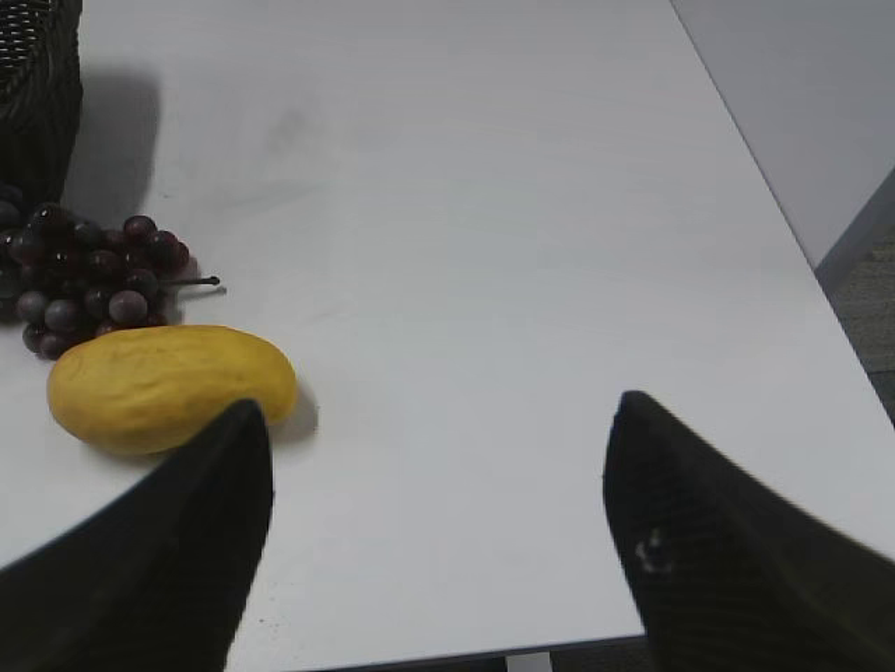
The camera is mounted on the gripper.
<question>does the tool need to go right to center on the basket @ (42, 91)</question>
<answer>no</answer>
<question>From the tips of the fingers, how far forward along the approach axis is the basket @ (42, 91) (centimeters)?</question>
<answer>Still 35.9 cm.</answer>
